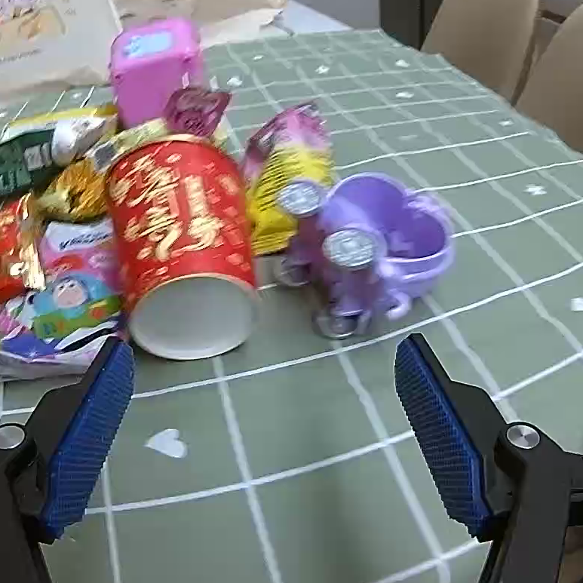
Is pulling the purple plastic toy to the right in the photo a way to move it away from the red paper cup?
Yes

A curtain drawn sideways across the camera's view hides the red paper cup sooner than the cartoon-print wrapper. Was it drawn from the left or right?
Right

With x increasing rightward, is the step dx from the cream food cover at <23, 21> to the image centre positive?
Yes

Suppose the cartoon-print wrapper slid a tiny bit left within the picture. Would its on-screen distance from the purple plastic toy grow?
Yes

